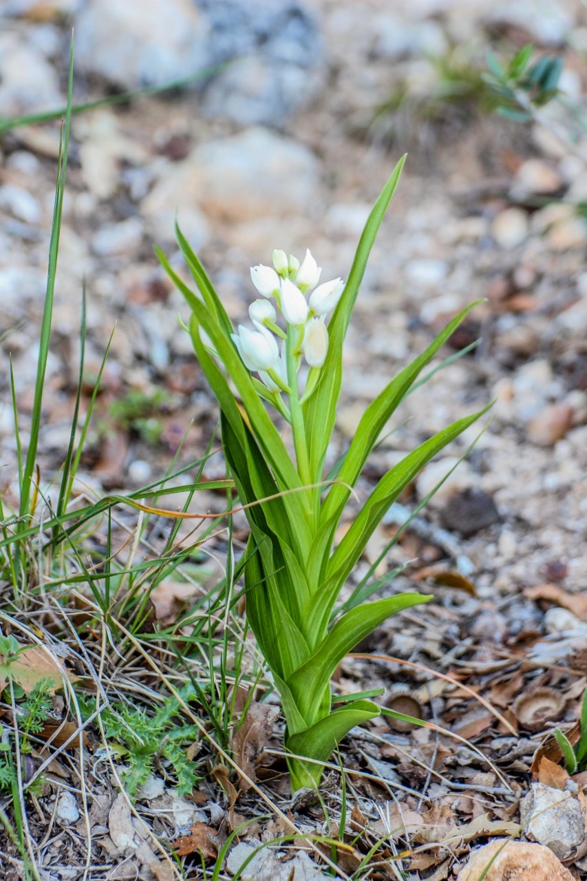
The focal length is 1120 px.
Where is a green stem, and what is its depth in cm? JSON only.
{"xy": [296, 409], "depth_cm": 36.6}
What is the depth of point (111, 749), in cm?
39.2
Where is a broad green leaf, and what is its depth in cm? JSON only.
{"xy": [336, 333], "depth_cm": 37.3}
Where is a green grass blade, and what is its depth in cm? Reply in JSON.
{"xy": [47, 298], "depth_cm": 39.8}
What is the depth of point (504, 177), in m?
0.909
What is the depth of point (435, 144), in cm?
94.3
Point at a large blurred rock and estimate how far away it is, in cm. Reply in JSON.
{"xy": [237, 181], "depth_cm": 86.9}
